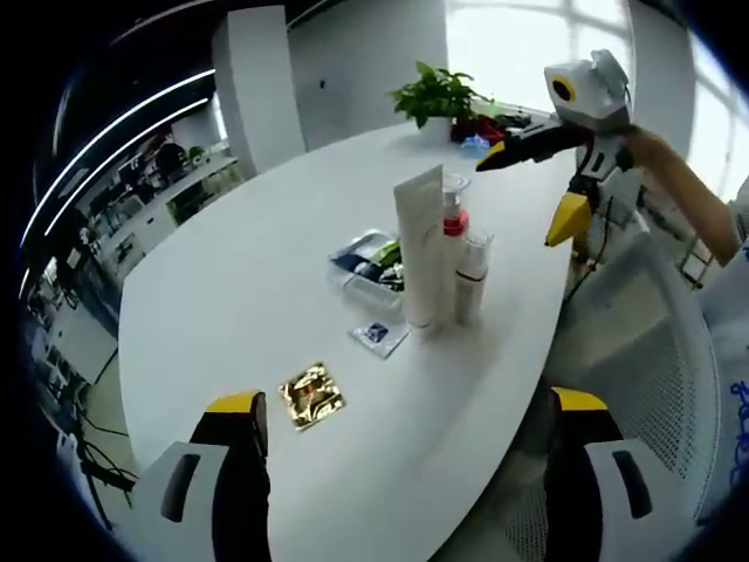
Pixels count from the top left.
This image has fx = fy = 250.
Is the potted plant at (435,100) found to the left or right of the gold packet at (313,397) in this wrist-cam image?
A) right
B) left
A)
If the robot picked up the small white bottle at (472,272), would it need to carry it left or right to reach the gold packet at (313,397)?
A) left
B) right
A)
To be placed on the small white bottle at (472,272), does the potted plant at (435,100) have to go down or up in the frame?
A) up
B) down
B)
Okay, so there's the gold packet at (313,397). Is the potted plant at (435,100) farther from the camera than that, or closer?
A) closer
B) farther
B)
quick depth q: does the small white bottle at (472,272) need to go farther from the cam or closer to the cam to get to the potted plant at (435,100)?
A) farther
B) closer
A)
